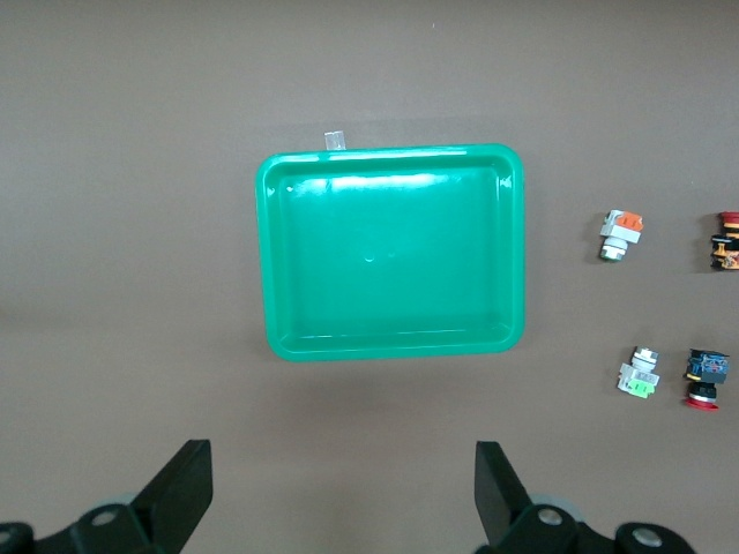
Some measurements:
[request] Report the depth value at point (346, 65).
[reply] Its depth is about 55.7 cm.
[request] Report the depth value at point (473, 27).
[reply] Its depth is about 55.2 cm.
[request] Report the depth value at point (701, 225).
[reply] Its depth is about 58.9 cm.
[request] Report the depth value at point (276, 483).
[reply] Its depth is about 63.7 cm.
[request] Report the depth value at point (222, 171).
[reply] Its depth is about 57.5 cm.
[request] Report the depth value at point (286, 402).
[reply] Its depth is about 62.0 cm.
